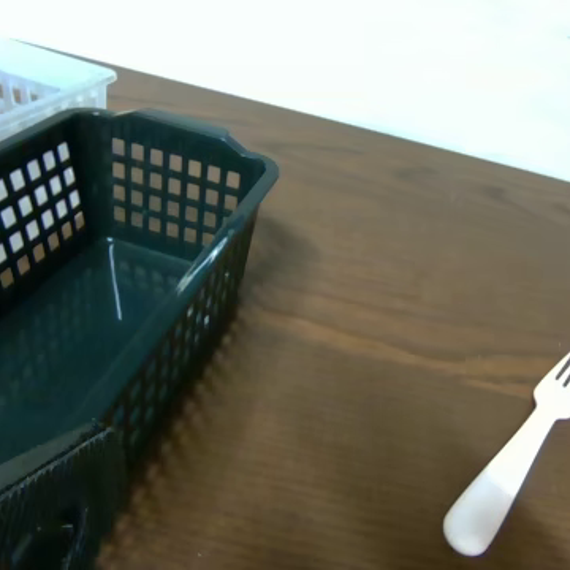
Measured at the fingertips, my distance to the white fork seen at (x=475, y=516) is 173 mm.
